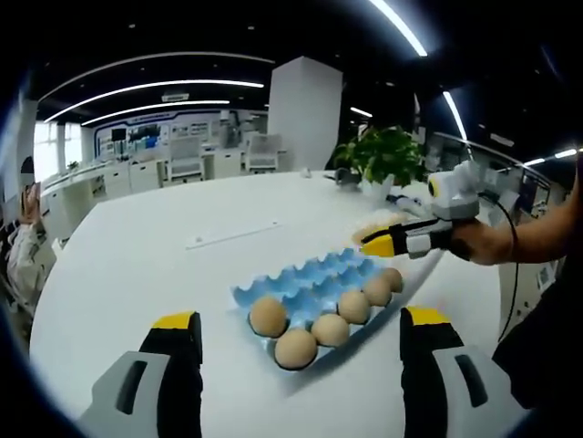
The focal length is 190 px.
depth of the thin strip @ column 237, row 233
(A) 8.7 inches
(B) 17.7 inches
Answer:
(B)
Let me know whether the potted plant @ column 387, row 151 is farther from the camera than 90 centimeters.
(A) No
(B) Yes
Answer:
(A)
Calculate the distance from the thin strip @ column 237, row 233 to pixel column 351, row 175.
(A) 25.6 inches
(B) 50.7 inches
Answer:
(A)
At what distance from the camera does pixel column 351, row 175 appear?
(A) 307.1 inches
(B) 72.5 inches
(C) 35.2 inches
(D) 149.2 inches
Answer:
(C)
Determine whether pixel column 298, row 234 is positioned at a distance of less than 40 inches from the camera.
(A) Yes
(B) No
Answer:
(A)
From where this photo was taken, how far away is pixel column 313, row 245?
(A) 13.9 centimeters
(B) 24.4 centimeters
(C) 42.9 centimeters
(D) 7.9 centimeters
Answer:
(C)
